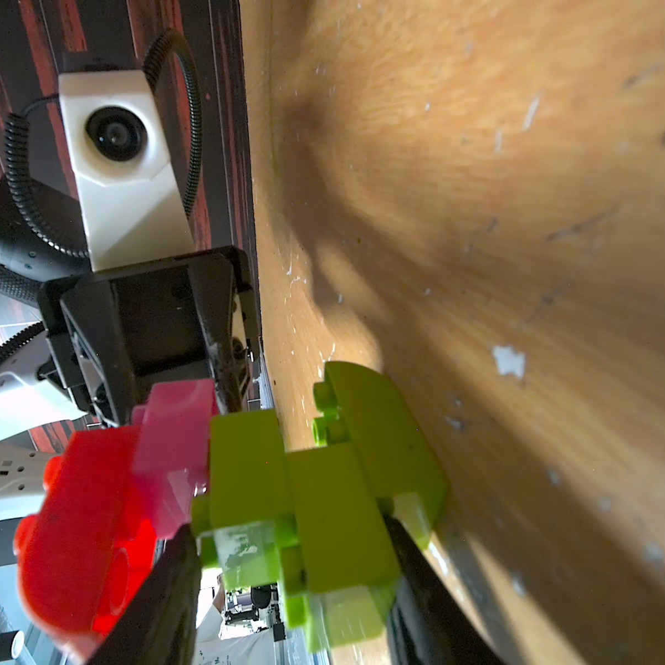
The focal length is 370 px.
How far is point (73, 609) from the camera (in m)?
0.077
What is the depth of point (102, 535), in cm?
8.5
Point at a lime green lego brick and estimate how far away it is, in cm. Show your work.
Location: (346, 546)
Opposite edges: (297, 525), (378, 511)
Size in pixels = sqrt((378 - 297)**2 + (525 - 511)**2) = 82 px
True size ~ 1.8 cm
Depth = focal length * true size / size in pixels = 370 * 1.8 / 82 = 8.1 cm
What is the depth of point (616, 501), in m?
0.047
